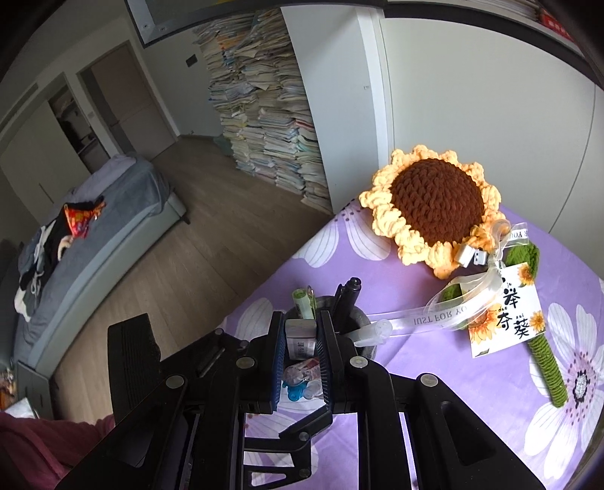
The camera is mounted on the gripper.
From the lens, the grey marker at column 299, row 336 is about eleven centimetres away.
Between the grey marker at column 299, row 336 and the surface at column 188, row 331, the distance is ninety-five centimetres.
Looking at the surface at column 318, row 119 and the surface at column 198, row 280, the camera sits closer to the surface at column 318, row 119.
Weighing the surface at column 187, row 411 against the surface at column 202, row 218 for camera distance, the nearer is the surface at column 187, row 411.
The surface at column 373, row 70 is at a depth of forty centimetres.
